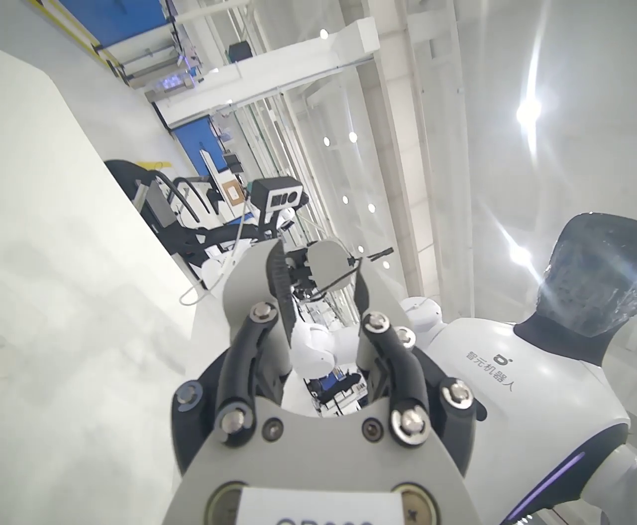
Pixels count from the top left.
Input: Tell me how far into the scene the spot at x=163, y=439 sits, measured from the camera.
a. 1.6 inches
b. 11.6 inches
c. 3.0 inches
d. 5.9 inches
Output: b
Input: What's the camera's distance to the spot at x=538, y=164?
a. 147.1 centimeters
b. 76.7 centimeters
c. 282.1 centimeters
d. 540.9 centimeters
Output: c
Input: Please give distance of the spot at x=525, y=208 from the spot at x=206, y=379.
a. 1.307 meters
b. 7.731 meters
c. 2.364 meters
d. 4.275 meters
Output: d
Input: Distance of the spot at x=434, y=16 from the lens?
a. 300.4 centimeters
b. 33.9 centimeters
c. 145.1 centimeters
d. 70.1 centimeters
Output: a
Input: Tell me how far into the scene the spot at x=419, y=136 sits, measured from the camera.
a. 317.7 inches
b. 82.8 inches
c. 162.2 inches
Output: c
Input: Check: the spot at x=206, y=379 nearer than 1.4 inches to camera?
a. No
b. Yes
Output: a
